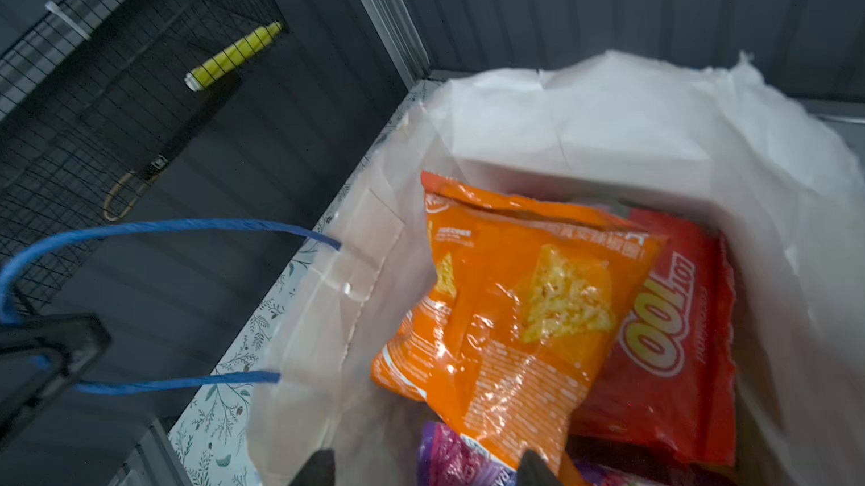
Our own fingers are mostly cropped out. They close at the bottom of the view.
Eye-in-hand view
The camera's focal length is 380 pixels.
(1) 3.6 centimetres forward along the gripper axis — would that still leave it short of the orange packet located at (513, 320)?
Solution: yes
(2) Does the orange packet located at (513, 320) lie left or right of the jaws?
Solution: right
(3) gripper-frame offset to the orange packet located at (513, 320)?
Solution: right: 4.4 centimetres, down: 2.1 centimetres, forward: 8.5 centimetres
